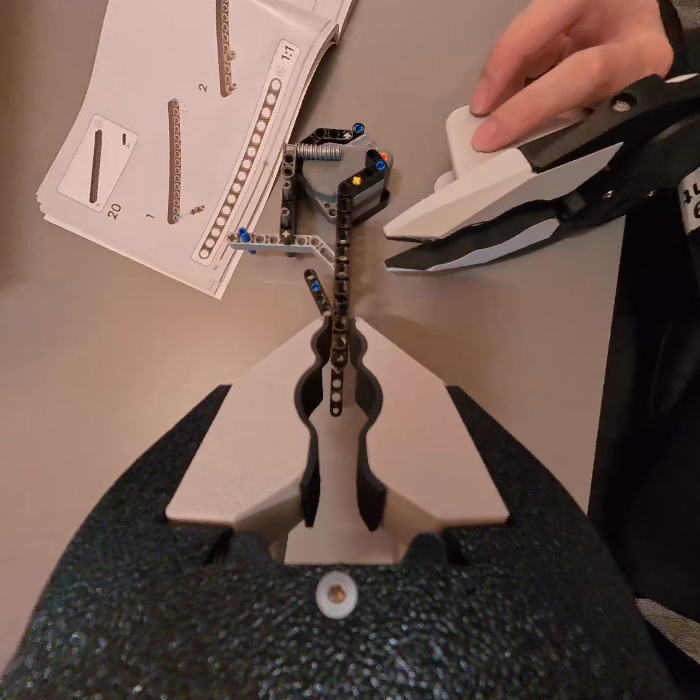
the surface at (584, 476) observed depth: 23.8 centimeters
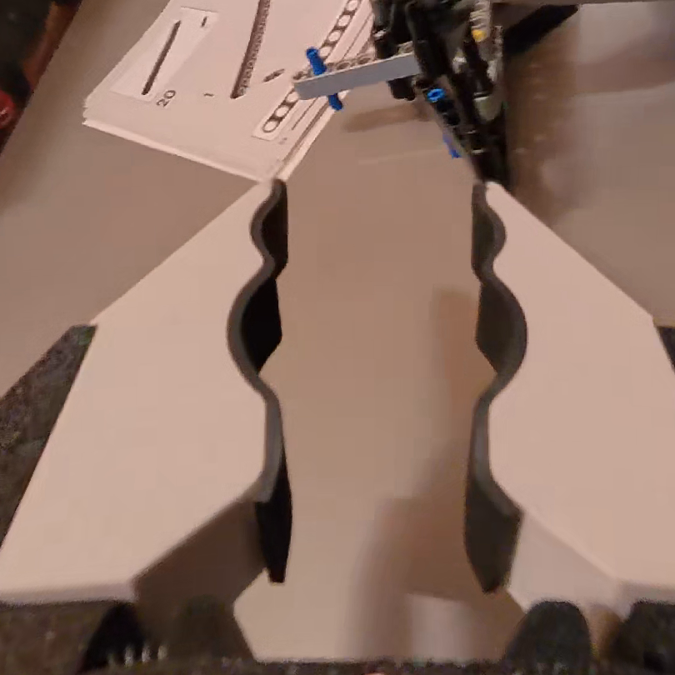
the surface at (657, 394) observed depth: 8.2 centimeters
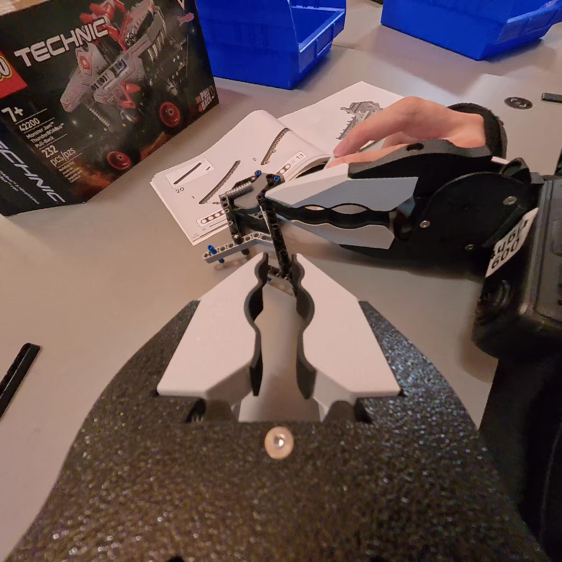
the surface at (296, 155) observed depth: 26.8 centimeters
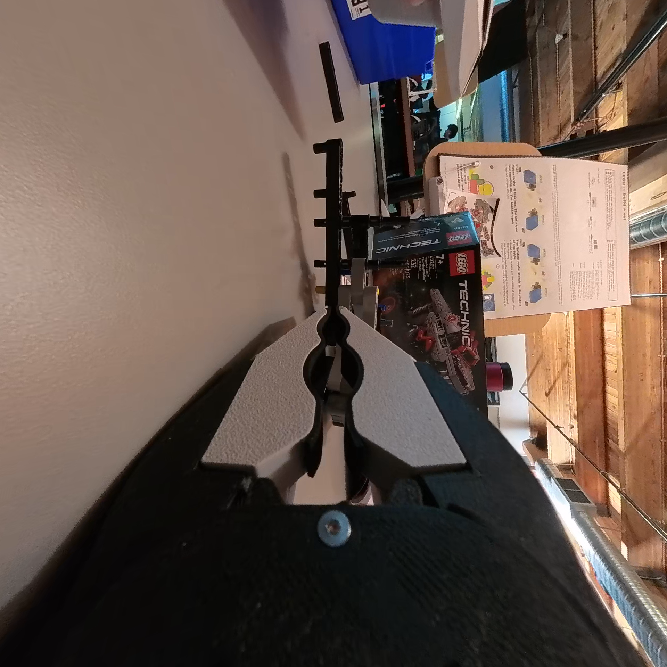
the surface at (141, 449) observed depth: 6.9 centimeters
